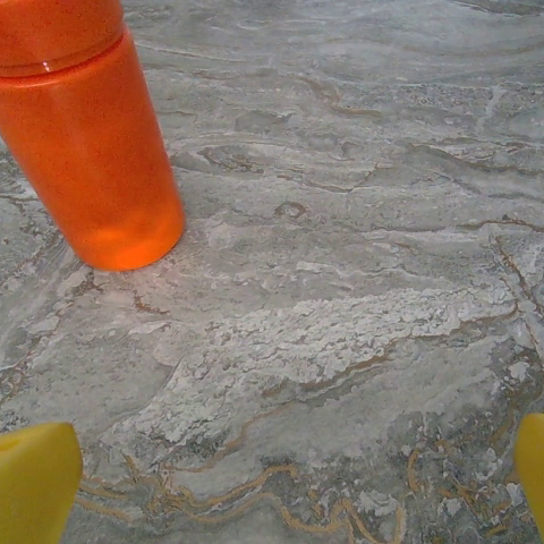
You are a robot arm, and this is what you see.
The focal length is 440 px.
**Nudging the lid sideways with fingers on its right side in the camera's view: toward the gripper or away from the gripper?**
Away from the gripper

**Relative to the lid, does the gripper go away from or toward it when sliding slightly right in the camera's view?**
Away from

